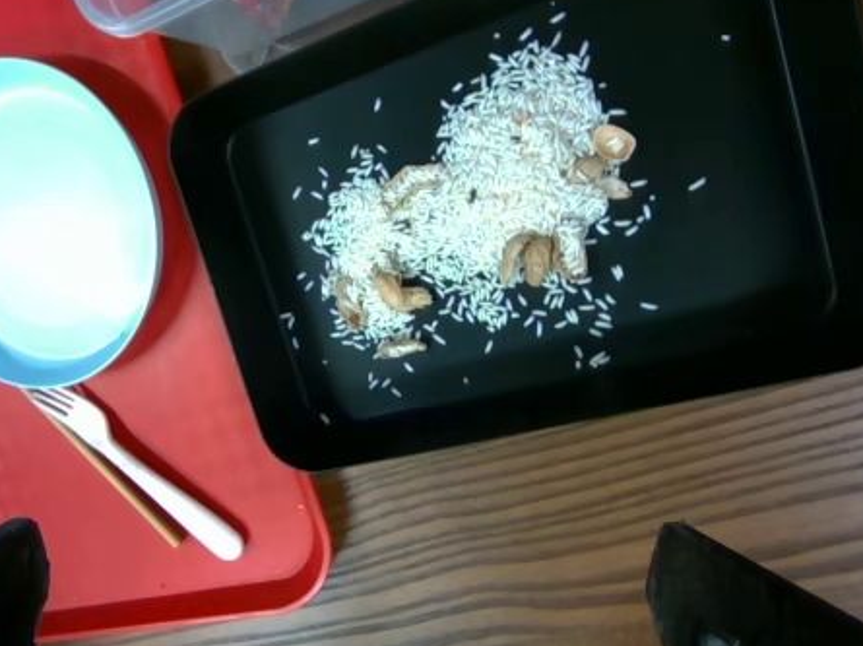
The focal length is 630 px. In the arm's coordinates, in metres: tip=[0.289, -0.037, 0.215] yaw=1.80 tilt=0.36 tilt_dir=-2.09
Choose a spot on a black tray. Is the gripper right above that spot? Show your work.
Black tray: at (768, 257)
Going straight down, the gripper lands at: (472, 312)
Error right in the image ≈ 0.123 m
Error up in the image ≈ 0.031 m
Image right, in the arm's axes = (cos(yaw), sin(yaw)) = (cos(1.80), sin(1.80)) = (-0.227, 0.974)
Image up, in the arm's axes = (-sin(yaw), cos(yaw)) = (-0.974, -0.227)
Move = error right × image right + error up × image up = 0.123 × (-0.227, 0.974) + 0.031 × (-0.974, -0.227) = (-0.058, 0.113) m
New position = tip + move = (0.289, -0.037) + (-0.058, 0.113) = (0.231, 0.076) m
Length of the move = √((-0.058)² + 0.113²) = 0.127 m
Lined up (within 0.02 m)? 0.127 ≥ 0.02, so no
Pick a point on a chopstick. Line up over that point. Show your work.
Chopstick: at (105, 468)
Going straight down, the gripper lands at: (472, 312)
Error right in the image ≈ -0.218 m
Error up in the image ≈ -0.109 m
Image right, in the arm's axes = (cos(yaw), sin(yaw)) = (cos(1.80), sin(1.80)) = (-0.227, 0.974)
Image up, in the arm's axes = (-sin(yaw), cos(yaw)) = (-0.974, -0.227)
Move = error right × image right + error up × image up = -0.218 × (-0.227, 0.974) + (-0.109) × (-0.974, -0.227) = (0.156, -0.188) m
New position = tip + move = (0.289, -0.037) + (0.156, -0.188) = (0.445, -0.225) m
Length of the move = √(0.156² + (-0.188)²) = 0.244 m
Lined up before the move (within 0.02 m)? 0.244 ≥ 0.02, so no
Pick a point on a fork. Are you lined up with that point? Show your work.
Fork: at (57, 400)
Going straight down, the gripper lands at: (472, 312)
Error right in the image ≈ -0.250 m
Error up in the image ≈ -0.069 m
Image right, in the arm's axes = (cos(yaw), sin(yaw)) = (cos(1.80), sin(1.80)) = (-0.227, 0.974)
Image up, in the arm's axes = (-sin(yaw), cos(yaw)) = (-0.974, -0.227)
Move = error right × image right + error up × image up = -0.250 × (-0.227, 0.974) + (-0.069) × (-0.974, -0.227) = (0.124, -0.228) m
New position = tip + move = (0.289, -0.037) + (0.124, -0.228) = (0.413, -0.265) m
Length of the move = √(0.124² + (-0.228)²) = 0.260 m
Lined up (within 0.02 m)? 0.260 ≥ 0.02, so no
